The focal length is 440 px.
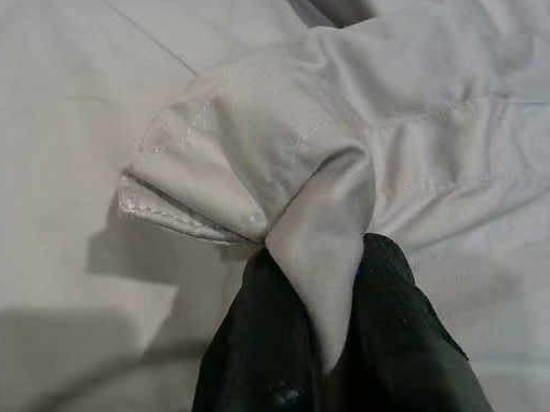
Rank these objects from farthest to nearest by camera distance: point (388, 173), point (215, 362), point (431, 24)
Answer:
1. point (431, 24)
2. point (388, 173)
3. point (215, 362)

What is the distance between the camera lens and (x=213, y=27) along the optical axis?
141 millimetres

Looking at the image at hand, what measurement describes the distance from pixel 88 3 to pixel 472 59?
11.9 centimetres

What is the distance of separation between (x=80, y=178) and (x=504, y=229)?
0.111 m

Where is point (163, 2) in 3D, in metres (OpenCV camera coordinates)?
(-0.035, -0.063, 0.138)

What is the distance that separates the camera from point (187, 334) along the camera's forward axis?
3.78 inches

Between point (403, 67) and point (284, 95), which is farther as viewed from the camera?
point (403, 67)

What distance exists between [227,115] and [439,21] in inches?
3.69

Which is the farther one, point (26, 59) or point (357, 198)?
point (26, 59)

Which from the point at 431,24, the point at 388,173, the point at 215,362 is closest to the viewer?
the point at 215,362

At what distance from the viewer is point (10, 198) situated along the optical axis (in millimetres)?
103

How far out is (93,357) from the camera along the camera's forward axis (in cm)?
9.3

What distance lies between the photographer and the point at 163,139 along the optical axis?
0.094 meters

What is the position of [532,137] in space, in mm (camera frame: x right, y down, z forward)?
(80, -21, 133)

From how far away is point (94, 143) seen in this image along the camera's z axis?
0.109 m

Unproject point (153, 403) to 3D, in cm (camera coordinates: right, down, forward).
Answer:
(-2.6, 4.3, 9.2)

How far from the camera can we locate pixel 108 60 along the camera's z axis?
12.2cm

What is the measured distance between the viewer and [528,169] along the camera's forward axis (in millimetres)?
126

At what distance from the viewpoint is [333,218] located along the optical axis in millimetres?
72

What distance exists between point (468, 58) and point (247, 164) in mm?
94

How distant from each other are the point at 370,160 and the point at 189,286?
48mm

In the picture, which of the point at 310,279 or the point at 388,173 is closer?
the point at 310,279
